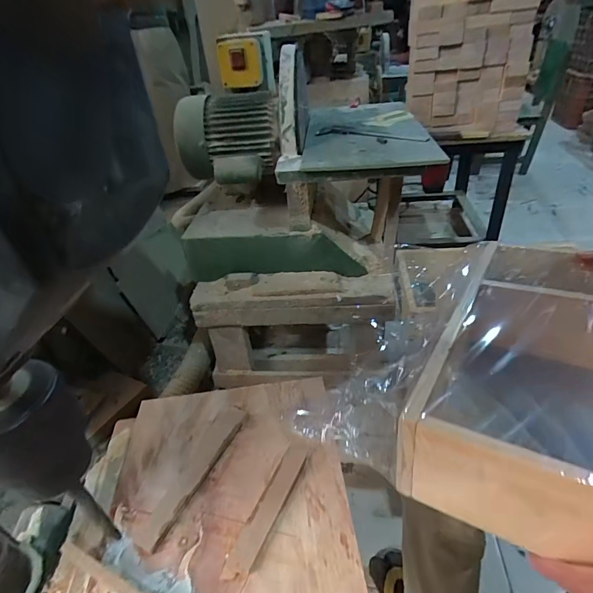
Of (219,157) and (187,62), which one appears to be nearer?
(219,157)

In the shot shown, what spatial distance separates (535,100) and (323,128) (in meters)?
1.603

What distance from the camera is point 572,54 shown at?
201.0 cm

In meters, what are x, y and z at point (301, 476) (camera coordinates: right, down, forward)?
(0.005, 0.193, 0.408)

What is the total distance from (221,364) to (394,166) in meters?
0.630

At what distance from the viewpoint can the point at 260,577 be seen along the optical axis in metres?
0.337

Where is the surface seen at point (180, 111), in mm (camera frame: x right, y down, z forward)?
(-241, -383, 789)

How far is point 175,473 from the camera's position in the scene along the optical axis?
1.378 ft

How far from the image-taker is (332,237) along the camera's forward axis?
81.6 centimetres

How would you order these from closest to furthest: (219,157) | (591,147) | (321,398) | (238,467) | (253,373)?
(238,467) < (321,398) < (219,157) < (253,373) < (591,147)

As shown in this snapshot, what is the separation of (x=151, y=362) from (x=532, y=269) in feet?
3.300

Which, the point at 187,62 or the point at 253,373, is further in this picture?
the point at 187,62

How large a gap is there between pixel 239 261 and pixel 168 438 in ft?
1.579

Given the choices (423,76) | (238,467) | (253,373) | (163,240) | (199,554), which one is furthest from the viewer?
(163,240)

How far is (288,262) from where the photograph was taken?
2.816 ft

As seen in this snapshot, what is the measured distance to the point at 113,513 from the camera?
0.396m

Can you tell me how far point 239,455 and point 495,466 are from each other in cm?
27.8

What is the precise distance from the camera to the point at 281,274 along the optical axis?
2.812 ft

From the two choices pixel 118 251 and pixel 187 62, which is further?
pixel 187 62

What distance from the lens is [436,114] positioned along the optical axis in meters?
1.122

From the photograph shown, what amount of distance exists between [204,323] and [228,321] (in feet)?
0.184

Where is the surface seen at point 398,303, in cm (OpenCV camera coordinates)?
(21.4, 1.5, 79.8)

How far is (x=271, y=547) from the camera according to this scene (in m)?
0.355
